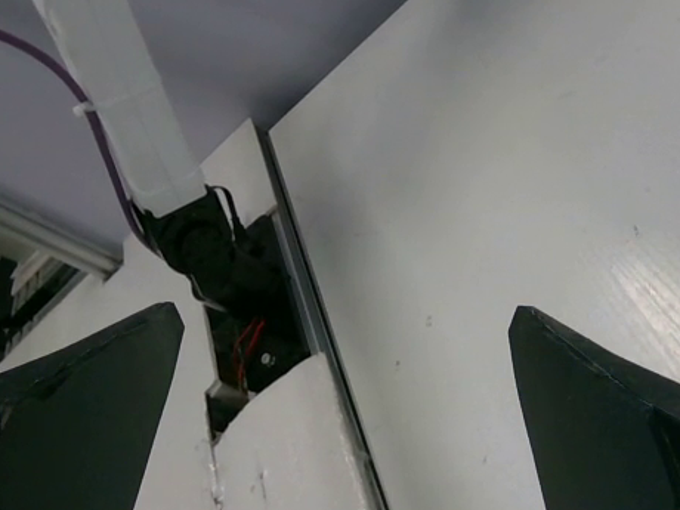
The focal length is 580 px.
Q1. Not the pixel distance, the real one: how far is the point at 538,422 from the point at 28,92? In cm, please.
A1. Around 71.6 centimetres

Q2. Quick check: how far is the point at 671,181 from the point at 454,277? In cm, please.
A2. Around 16.5 centimetres

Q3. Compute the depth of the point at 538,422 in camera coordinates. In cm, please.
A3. Around 12.4 centimetres

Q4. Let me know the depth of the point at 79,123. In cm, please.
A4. Around 71.5 centimetres

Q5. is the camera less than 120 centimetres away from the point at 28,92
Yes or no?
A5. Yes

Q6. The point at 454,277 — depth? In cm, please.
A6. Around 44.7 centimetres

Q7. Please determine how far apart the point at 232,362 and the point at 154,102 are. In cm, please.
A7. Around 25.5 centimetres

